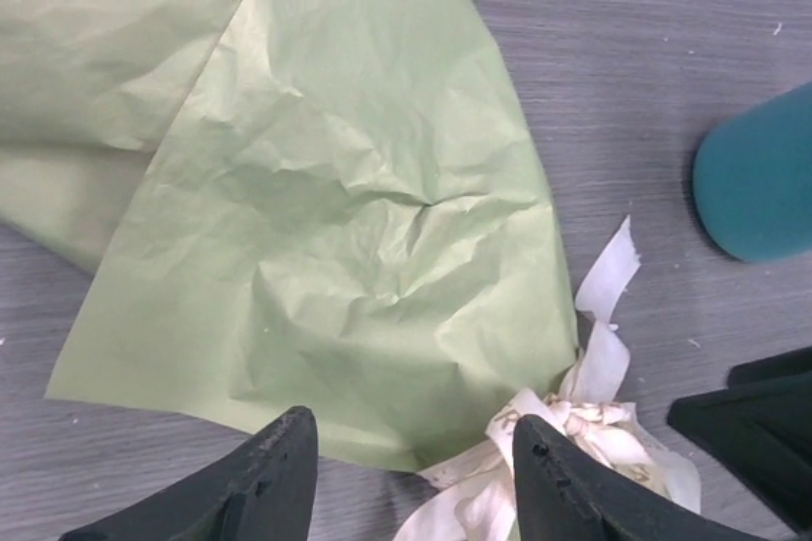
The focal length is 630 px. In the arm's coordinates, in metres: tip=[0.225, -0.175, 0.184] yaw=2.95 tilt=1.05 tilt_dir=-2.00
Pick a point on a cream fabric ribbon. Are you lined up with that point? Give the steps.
Cream fabric ribbon: pixel (466, 515)
Spot straight below the gripper: (289, 429)
Offset right in the image ≈ 0.053 m
Offset up in the image ≈ -0.033 m
Image right, in the arm's axes = (cos(yaw), sin(yaw)) = (cos(2.95), sin(2.95)) = (-0.982, 0.190)
Image up, in the arm's axes = (-sin(yaw), cos(yaw)) = (-0.190, -0.982)
Move = offset right · image right + offset up · image up = 0.053 · (-0.982, 0.190) + (-0.033) · (-0.190, -0.982) = (-0.046, 0.042) m
Goal = tip + move = (0.225, -0.175) + (-0.046, 0.042) = (0.179, -0.133) m
Distance to move = √((-0.046)² + 0.042²) = 0.062 m
Lined up (within 0.02 m)? 0.062 ≥ 0.02, so no
